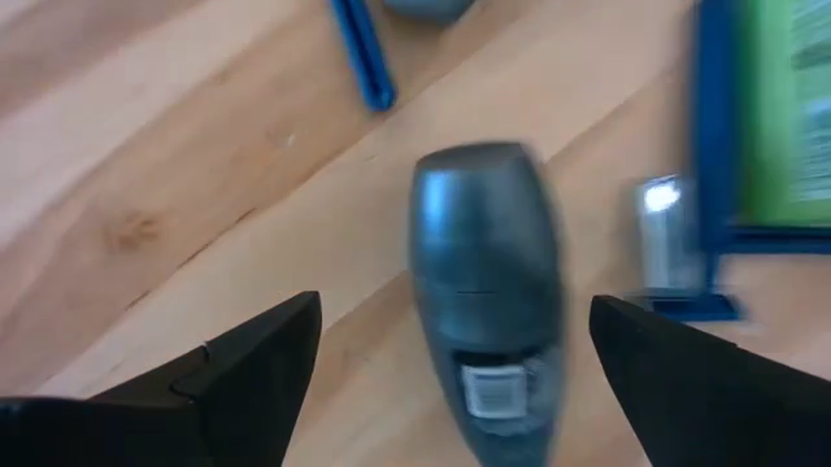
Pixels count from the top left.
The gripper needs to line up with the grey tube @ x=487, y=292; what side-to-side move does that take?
right by 0.009 m
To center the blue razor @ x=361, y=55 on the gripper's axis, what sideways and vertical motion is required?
left by 0.028 m, then up by 0.064 m
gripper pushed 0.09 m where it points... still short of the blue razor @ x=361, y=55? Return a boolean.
false
